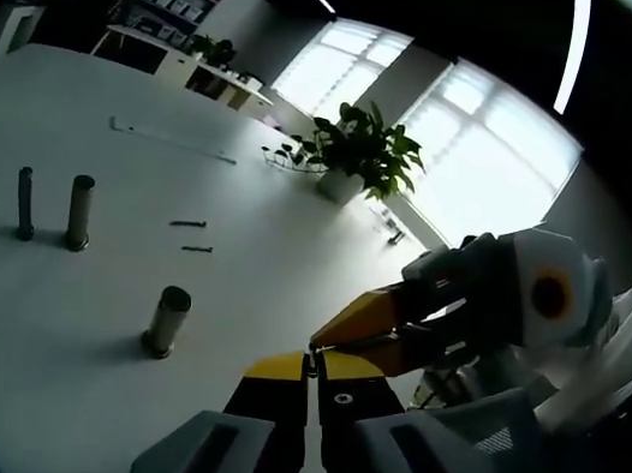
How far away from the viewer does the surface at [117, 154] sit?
26.6 cm.

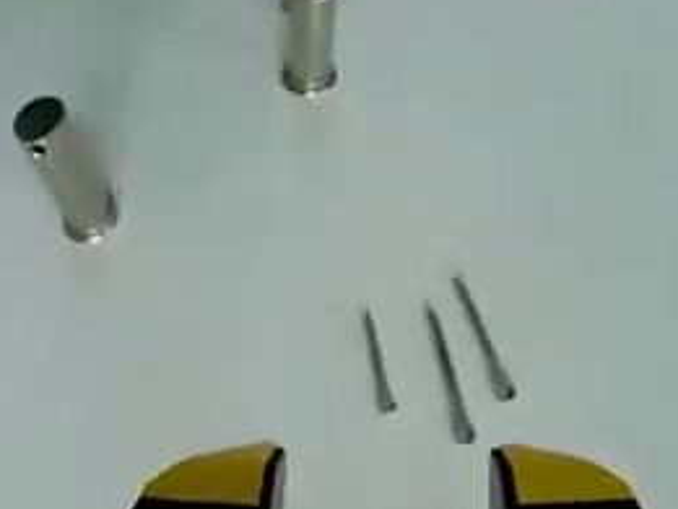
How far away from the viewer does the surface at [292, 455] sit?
18.1 cm.

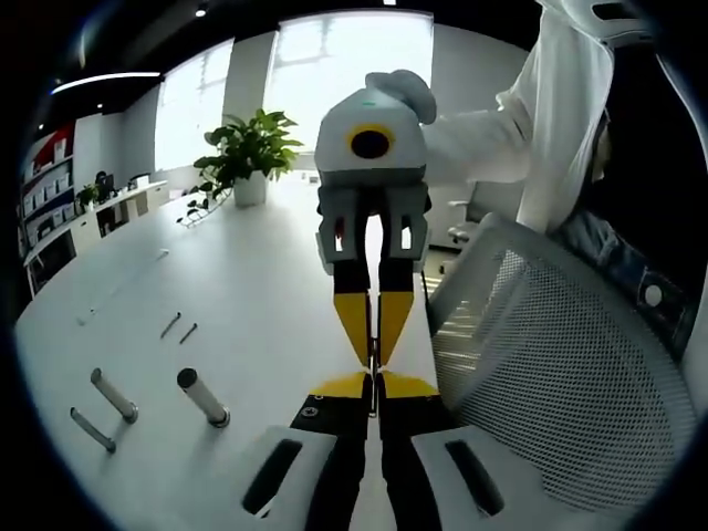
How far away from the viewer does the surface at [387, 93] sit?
12.3 cm.

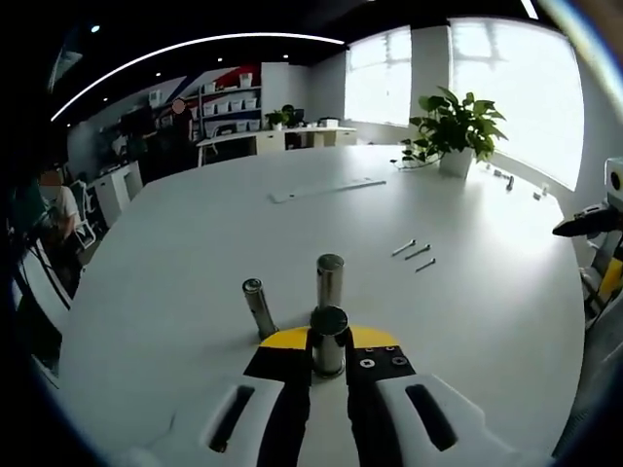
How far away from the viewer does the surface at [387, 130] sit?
294.9 cm.

